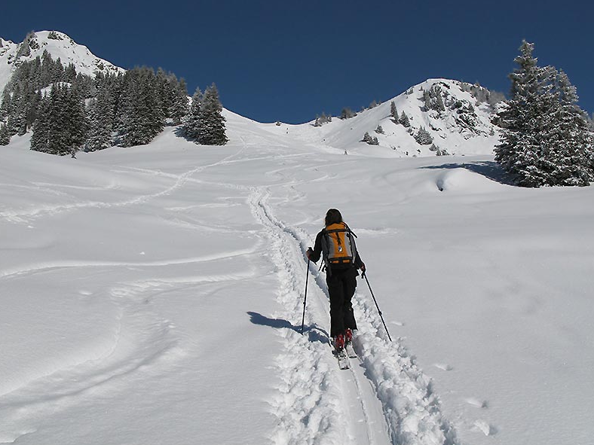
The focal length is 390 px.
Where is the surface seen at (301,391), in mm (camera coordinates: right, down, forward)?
(57, 1945, 4464)

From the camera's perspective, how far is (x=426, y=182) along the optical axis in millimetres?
22586

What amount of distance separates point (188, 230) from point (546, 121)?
65.9 ft

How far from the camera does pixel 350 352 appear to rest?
5524mm

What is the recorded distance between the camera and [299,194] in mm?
23810

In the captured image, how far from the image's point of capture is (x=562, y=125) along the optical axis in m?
21.4

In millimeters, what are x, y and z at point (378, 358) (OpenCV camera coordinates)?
(1086, 1828, 5164)

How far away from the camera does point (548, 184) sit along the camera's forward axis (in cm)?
2081

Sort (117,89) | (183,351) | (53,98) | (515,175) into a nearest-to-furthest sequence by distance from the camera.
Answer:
1. (183,351)
2. (515,175)
3. (53,98)
4. (117,89)

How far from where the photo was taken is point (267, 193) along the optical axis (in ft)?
79.5

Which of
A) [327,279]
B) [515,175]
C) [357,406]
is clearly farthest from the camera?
[515,175]

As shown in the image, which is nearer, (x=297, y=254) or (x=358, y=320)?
(x=358, y=320)

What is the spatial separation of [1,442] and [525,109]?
2586 centimetres

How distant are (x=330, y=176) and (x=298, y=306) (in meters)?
22.9

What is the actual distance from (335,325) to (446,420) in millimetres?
2108

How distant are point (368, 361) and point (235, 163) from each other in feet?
114

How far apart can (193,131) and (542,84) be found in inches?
1716

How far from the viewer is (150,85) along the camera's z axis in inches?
2343

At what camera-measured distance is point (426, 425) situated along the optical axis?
3750 mm

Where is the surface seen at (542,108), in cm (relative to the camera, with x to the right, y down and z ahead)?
(1417, -661, 2198)

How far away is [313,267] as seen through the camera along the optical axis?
32.7 ft

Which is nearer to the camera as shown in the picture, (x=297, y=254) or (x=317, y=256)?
(x=317, y=256)

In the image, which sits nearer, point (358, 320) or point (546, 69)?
point (358, 320)
